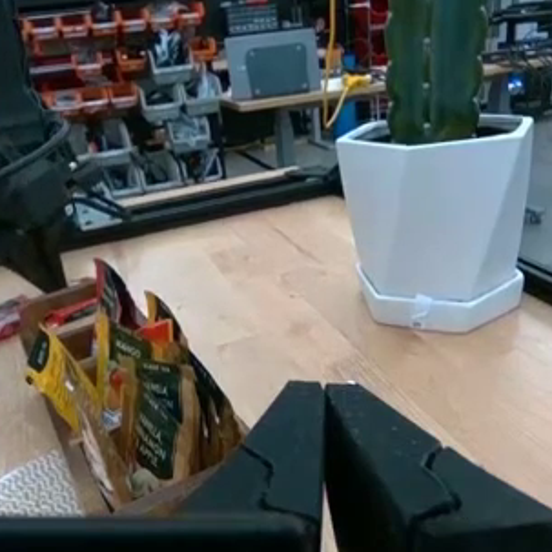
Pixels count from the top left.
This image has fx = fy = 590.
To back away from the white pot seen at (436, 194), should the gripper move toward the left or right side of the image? left
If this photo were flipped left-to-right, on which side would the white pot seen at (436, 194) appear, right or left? left
